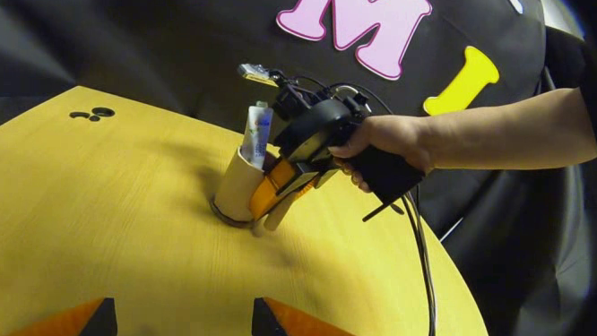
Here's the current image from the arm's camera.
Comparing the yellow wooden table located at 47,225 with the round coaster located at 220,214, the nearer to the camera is the yellow wooden table.
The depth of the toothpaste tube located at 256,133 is 36.1 cm.
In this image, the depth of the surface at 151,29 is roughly 50.9 cm.
